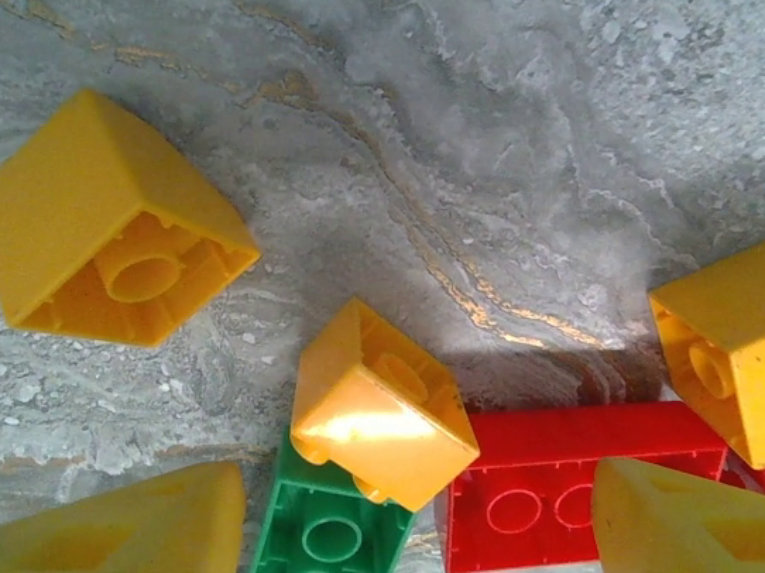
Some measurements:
If you had to point to where the red brick located at (570,487) isn't, would you point left or right of centre?
left

If the gripper ignored the item closer to the image's top edge, which of the green brick located at (318,558) or the yellow brick located at (373,417) would it pick?
the green brick

If the items were numbered upward starting from the bottom of the picture, which of the green brick located at (318,558) or the yellow brick located at (373,417) gets the larger number?
the yellow brick

For someone opposite the camera, to bring the red brick located at (570,487) closer to the yellow brick located at (373,417), should I say move it to your right or left?
right

